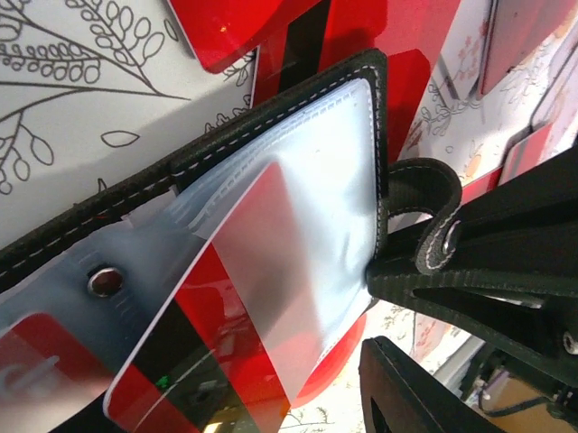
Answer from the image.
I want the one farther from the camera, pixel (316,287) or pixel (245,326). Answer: Pixel (316,287)
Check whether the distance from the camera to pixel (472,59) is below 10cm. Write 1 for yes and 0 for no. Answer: 0
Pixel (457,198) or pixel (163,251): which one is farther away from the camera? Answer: Pixel (457,198)
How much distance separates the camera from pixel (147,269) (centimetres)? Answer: 6.6cm
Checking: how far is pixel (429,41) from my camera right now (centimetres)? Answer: 11.4cm
